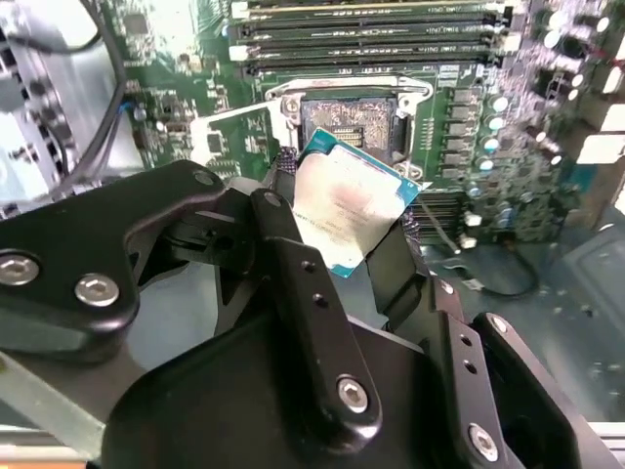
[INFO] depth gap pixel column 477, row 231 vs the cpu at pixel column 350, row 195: 5.2 inches.
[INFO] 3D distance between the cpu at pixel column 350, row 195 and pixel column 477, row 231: 6.6 inches.
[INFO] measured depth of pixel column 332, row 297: 3.1 inches.
